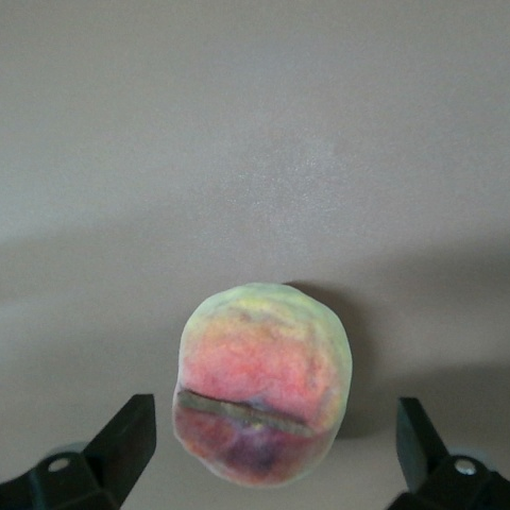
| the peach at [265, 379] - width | 6.3 cm |
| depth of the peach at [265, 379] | 14.4 cm |
